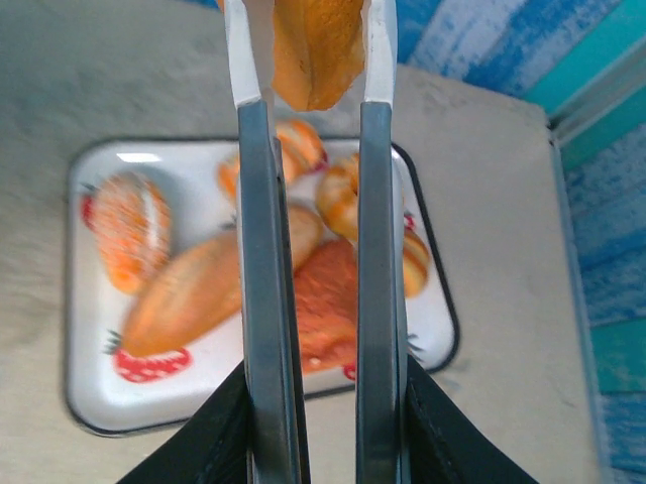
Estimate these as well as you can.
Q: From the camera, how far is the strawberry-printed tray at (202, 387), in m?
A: 0.333 m.
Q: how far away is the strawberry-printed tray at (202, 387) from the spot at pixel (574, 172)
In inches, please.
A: 23.3 in.
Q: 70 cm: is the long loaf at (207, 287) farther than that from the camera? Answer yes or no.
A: No.
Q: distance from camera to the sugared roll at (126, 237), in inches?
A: 12.3 in.
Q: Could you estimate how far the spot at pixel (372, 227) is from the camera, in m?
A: 0.081 m.
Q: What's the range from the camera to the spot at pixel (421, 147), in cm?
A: 49.7 cm.
